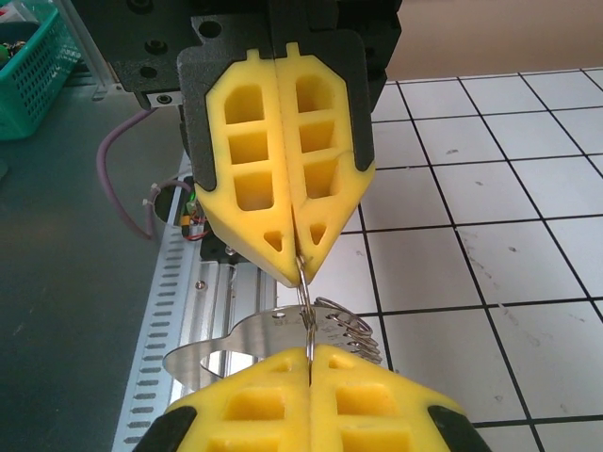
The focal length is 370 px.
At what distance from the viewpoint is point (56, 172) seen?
0.504m

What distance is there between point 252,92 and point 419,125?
0.477m

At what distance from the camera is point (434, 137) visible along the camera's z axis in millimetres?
511

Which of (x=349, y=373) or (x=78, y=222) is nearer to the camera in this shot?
(x=349, y=373)

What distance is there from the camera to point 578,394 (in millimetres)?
299

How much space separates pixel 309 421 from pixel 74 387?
0.347 meters

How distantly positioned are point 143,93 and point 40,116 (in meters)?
0.564

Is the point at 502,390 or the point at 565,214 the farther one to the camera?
the point at 565,214

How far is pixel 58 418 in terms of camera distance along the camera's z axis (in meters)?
0.307

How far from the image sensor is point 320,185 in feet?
0.368

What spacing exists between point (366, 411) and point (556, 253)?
400 millimetres

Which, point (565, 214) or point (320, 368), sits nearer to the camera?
point (320, 368)

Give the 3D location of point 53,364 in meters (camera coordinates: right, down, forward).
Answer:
(-0.226, 0.123, 0.336)

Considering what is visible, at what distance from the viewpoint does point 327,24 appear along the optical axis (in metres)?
0.103

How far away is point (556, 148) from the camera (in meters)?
0.484

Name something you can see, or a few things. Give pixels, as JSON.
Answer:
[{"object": "silver key", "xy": [236, 347]}]

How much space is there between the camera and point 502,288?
1.185 feet

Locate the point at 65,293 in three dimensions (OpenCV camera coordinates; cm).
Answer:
(-24.5, 6.6, 38.4)
